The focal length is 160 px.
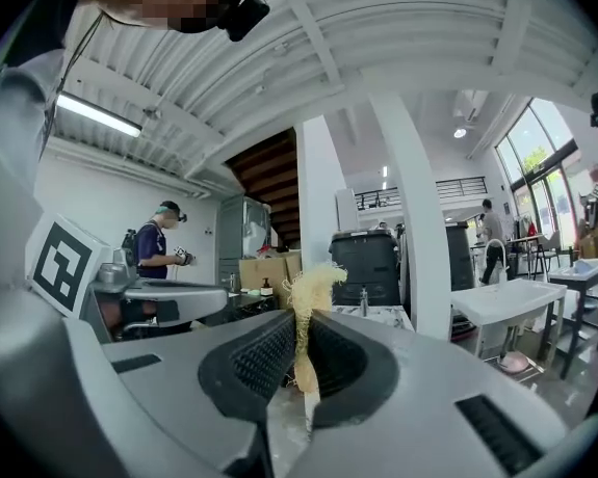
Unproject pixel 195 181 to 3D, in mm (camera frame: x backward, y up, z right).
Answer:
(-2680, 1128, -2078)

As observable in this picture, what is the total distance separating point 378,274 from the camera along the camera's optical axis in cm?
121.5

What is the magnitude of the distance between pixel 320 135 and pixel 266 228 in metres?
1.823

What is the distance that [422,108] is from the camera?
70.13 inches

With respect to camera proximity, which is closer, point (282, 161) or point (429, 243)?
point (429, 243)

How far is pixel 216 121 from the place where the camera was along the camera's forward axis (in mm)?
1723

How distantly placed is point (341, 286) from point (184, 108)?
2.822 metres

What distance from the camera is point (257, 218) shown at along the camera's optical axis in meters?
2.202

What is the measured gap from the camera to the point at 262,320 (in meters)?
0.087

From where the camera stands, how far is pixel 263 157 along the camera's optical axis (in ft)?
7.688

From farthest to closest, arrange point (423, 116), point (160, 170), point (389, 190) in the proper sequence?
point (389, 190)
point (160, 170)
point (423, 116)

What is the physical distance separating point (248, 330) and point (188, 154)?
3.367 m

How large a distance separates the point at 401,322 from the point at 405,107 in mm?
1560

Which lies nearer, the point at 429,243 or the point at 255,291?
the point at 429,243

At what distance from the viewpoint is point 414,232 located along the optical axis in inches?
33.51

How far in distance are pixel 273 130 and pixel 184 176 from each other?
201.6 cm

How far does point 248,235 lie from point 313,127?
1.836 metres

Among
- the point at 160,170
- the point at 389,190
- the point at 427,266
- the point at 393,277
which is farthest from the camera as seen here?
the point at 389,190

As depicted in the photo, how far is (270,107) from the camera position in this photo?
5.092 feet

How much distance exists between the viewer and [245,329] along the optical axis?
0.238 feet

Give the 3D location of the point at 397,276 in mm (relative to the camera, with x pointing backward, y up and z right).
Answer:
(-1221, -340, 862)

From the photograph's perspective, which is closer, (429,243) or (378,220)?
(429,243)

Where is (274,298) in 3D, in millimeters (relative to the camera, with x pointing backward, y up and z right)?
(-1216, -482, -201)
